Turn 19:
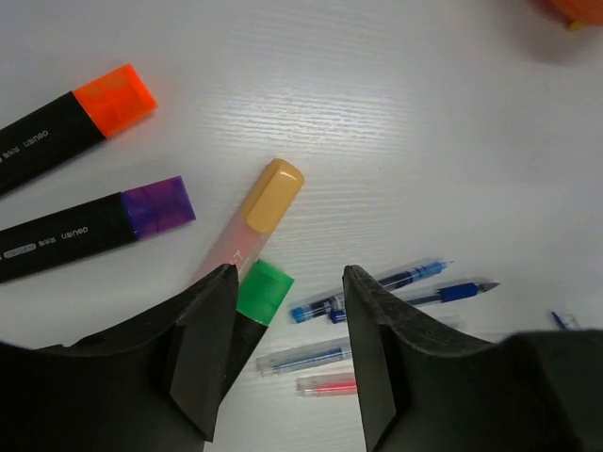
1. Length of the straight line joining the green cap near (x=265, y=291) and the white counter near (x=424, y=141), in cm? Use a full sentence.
The real-world distance between the green cap near (x=265, y=291) and the white counter near (x=424, y=141) is approximately 15.3 cm.
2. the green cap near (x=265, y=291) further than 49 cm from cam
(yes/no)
No.
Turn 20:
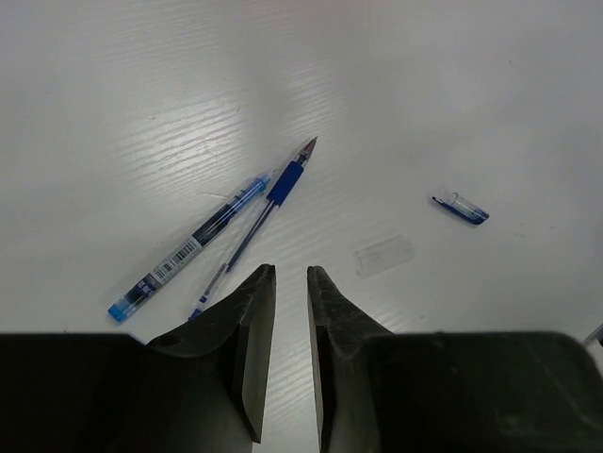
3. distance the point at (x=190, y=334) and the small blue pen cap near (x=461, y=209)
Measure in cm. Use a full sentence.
As the crow flies, the point at (x=190, y=334) to the small blue pen cap near (x=461, y=209) is 24.3 cm.
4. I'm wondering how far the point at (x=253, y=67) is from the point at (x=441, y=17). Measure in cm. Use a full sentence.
A straight line from the point at (x=441, y=17) to the point at (x=253, y=67) would be 17.0 cm long.
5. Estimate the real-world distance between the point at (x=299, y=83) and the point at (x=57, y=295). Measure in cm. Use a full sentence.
The vector from the point at (x=299, y=83) to the point at (x=57, y=295) has a length of 18.8 cm.
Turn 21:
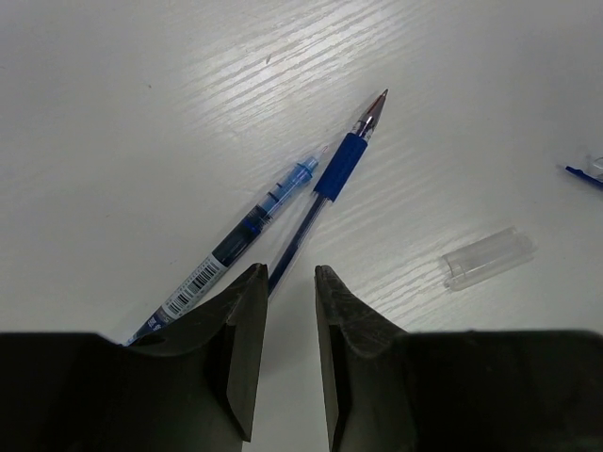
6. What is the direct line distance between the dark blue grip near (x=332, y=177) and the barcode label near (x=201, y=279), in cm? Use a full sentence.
A string stretched from the dark blue grip near (x=332, y=177) to the barcode label near (x=201, y=279) would measure 6.8 cm.
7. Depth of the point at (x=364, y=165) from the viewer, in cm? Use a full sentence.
Along the camera's viewing axis, the point at (x=364, y=165) is 16.2 cm out.
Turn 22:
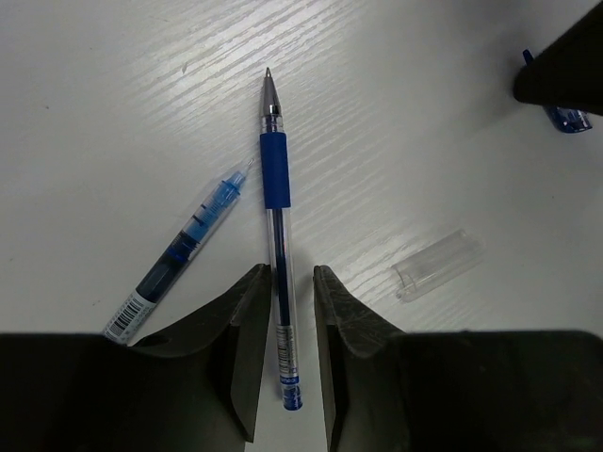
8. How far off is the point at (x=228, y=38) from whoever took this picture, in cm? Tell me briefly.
The point at (x=228, y=38) sits 14.1 cm from the camera.
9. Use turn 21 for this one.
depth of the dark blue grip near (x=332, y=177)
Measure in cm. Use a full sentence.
Seen from the camera, the dark blue grip near (x=332, y=177) lies at a depth of 15.6 cm.
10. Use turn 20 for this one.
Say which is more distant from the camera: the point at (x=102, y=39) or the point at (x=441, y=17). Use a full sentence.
Of the pair the point at (x=102, y=39) and the point at (x=441, y=17), the one farther out is the point at (x=441, y=17).
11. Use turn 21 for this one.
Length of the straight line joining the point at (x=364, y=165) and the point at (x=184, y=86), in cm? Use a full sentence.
As the crow flies, the point at (x=364, y=165) to the point at (x=184, y=86) is 8.2 cm.
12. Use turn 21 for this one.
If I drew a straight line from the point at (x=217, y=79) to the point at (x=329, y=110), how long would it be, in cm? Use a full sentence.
The distance separating the point at (x=217, y=79) and the point at (x=329, y=110) is roughly 4.8 cm.
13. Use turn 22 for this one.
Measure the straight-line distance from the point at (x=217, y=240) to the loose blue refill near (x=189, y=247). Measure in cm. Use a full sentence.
The point at (x=217, y=240) and the loose blue refill near (x=189, y=247) sit about 1.1 cm from each other.
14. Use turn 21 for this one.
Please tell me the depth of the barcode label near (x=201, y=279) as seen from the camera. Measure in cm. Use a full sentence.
Seen from the camera, the barcode label near (x=201, y=279) lies at a depth of 15.0 cm.
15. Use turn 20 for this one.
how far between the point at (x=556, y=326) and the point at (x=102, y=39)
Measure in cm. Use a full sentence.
The vector from the point at (x=556, y=326) to the point at (x=102, y=39) has a length of 37.7 cm.
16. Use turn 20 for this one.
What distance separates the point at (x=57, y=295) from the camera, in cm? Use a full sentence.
The image puts the point at (x=57, y=295) at a depth of 18.4 cm.
